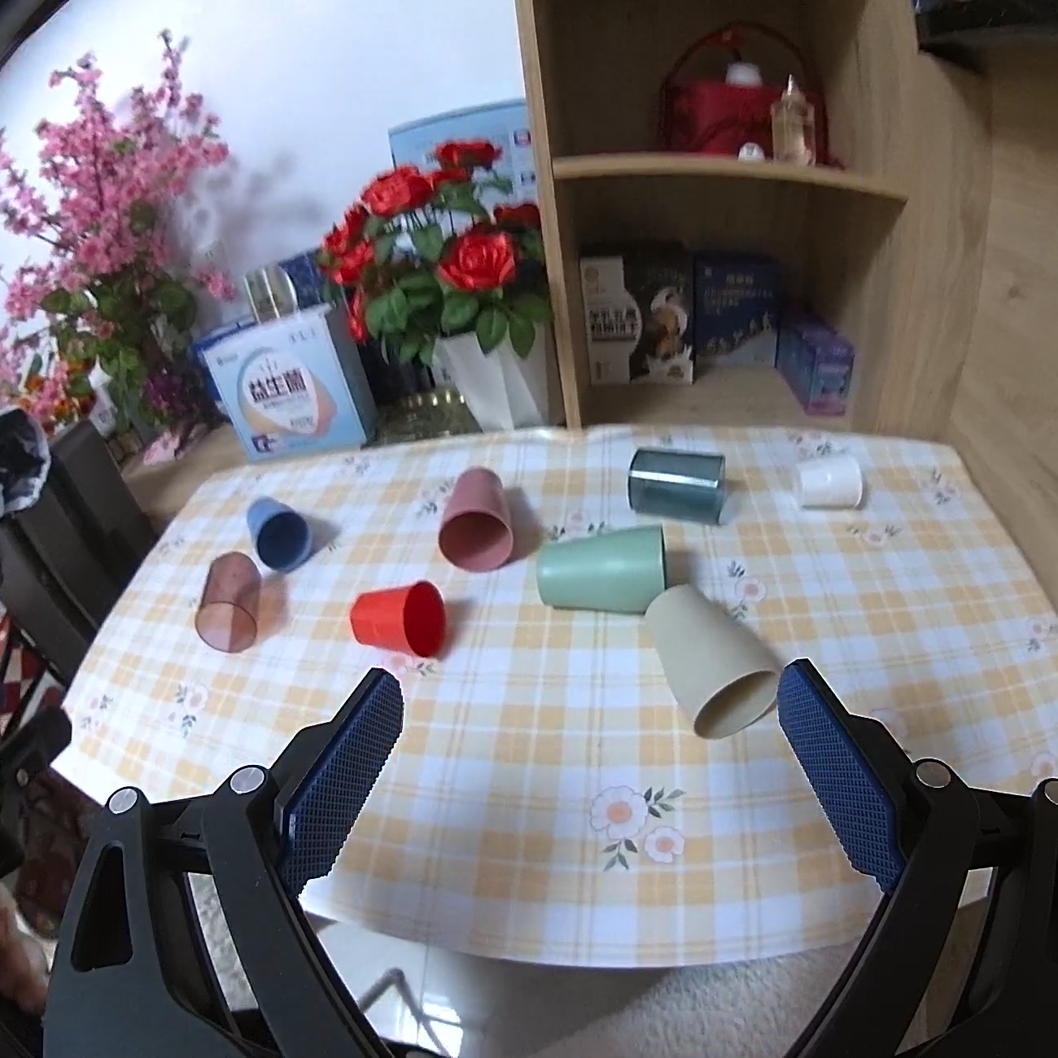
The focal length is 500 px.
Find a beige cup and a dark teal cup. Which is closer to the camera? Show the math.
Beige cup: at (710, 670), depth ~ 31.5 cm
Dark teal cup: at (677, 485), depth ~ 48.8 cm
Compare the depths: 31.5 < 48.8
Answer: beige cup
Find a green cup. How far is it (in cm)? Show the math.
Position in the image: (604, 568)
Edges: (536, 579), (666, 568)
Size in the image = sqrt((666 - 536)**2 + (579 - 568)**2) = 130 px
Real size ~ 10.8 cm
Distance = focal length * real size / size in the image = 500 * 10.8 / 130 = 41.5 cm
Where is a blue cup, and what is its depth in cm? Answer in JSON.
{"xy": [277, 531], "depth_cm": 51.8}
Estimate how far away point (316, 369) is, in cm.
68.2
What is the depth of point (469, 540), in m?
0.507
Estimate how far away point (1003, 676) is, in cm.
32.9
